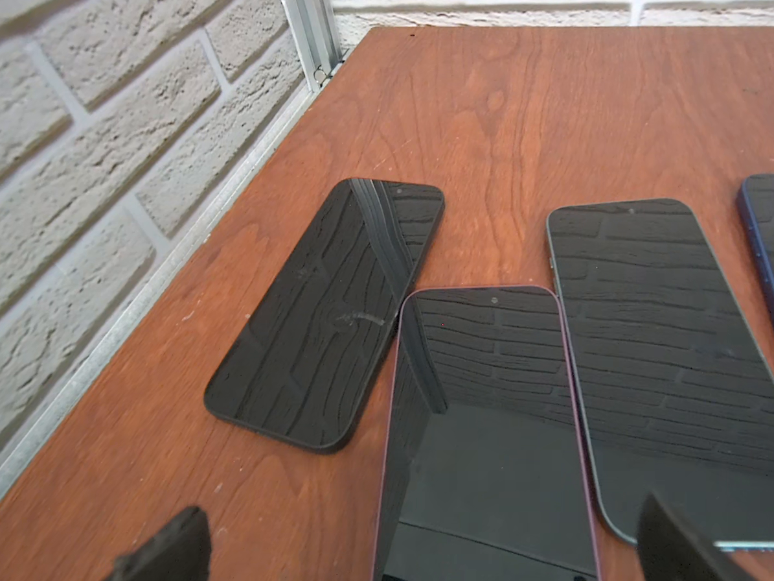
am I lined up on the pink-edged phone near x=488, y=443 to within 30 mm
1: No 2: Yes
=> 1
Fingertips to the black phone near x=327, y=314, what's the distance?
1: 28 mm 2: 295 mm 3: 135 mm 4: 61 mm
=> 3
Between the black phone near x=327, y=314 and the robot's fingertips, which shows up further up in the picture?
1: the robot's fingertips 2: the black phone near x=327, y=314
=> 2
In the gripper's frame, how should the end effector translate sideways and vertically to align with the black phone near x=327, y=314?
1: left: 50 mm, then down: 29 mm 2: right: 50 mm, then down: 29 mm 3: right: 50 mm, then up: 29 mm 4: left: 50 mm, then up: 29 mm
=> 1
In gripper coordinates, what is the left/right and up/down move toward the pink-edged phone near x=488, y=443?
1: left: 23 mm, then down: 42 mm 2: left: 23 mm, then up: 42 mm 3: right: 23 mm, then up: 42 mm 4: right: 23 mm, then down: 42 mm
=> 4
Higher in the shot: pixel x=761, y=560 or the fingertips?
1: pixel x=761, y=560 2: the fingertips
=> 2
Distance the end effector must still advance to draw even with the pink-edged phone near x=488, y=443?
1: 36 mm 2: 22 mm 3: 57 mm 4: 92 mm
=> 3
